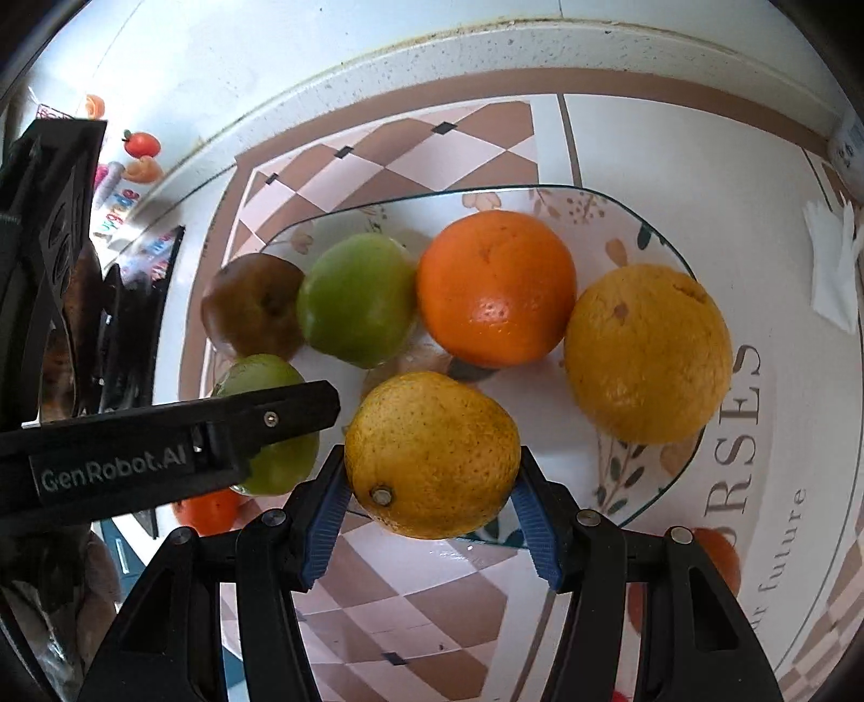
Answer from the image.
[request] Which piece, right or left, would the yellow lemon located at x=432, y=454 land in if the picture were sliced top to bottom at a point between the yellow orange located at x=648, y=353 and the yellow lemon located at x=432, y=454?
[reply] Left
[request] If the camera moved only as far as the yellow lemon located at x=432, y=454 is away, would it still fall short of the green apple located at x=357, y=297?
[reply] Yes
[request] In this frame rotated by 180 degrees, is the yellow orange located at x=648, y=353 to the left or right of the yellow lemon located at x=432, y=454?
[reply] Left
